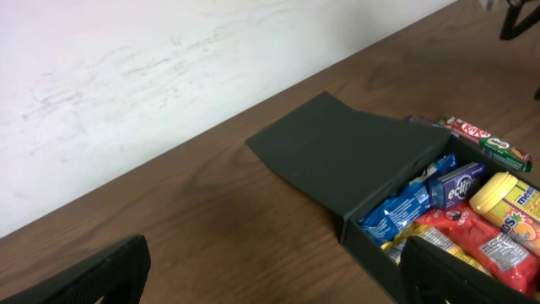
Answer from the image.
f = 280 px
Measured sideways from the fingers, the position of the lid at (501, 182) is 265 mm right.
In the photo, the blue packet at (386, 220) is found to the right of the gripper.
Along the gripper's pointing direction, the blue packet at (386, 220) lies ahead of the fingertips by 196 mm.
The picture puts the lid at (501, 182) at a depth of 312 mm.
